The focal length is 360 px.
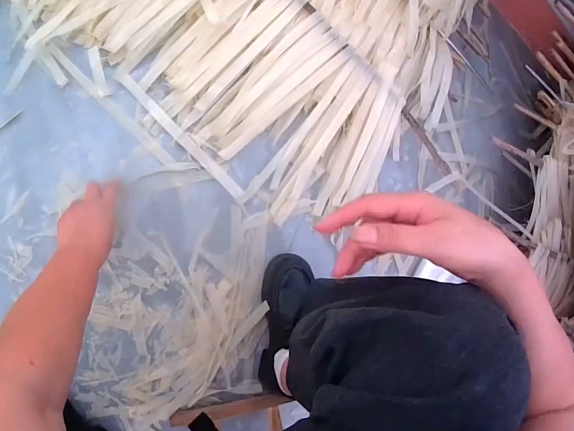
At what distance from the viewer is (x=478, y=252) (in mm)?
246

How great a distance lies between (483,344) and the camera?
7.83 inches

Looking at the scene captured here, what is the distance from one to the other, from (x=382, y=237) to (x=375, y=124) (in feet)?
1.285

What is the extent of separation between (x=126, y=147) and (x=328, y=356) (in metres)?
0.431

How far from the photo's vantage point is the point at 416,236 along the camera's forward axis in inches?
9.73

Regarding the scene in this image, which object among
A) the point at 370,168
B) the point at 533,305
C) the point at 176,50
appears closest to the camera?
the point at 533,305

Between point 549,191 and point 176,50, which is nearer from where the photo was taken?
point 176,50

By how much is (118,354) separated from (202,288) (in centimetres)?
18.5

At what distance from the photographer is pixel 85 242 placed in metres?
0.382

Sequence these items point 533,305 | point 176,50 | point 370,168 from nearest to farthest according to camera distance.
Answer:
point 533,305, point 176,50, point 370,168

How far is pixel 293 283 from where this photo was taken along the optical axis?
568 millimetres

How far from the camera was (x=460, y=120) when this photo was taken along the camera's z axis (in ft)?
2.472

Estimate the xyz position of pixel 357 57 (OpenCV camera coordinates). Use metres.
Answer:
(0.127, -0.266, 0.564)

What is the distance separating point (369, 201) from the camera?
11.08 inches

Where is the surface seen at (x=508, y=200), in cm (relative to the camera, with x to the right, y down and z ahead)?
(59.7, -4.6, 83.2)

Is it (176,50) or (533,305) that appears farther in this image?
(176,50)

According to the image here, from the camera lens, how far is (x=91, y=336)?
506mm

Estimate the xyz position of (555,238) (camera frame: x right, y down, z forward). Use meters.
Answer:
(0.608, 0.043, 0.640)

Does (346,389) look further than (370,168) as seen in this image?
No

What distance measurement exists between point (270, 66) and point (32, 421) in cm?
54.5

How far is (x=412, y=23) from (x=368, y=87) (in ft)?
0.585

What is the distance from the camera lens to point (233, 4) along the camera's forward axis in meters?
0.487

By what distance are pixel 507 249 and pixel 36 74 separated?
0.658 m
